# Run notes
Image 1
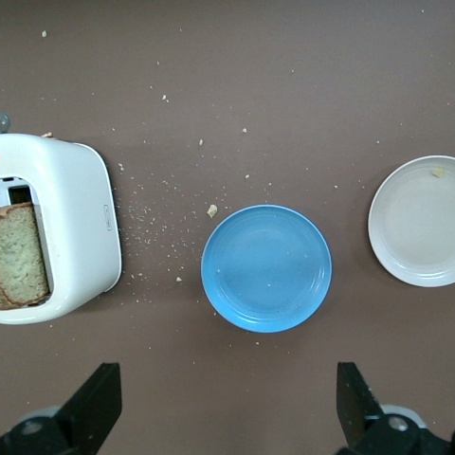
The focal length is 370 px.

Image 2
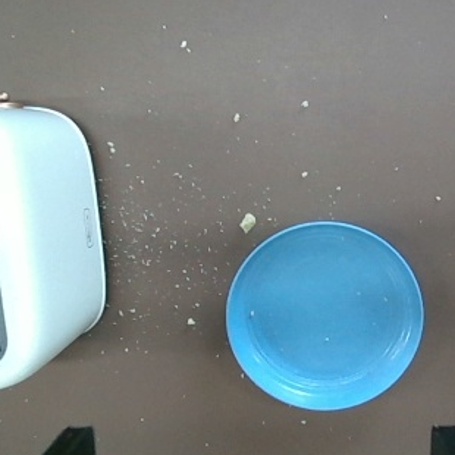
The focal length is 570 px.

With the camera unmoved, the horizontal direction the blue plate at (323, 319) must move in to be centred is left.
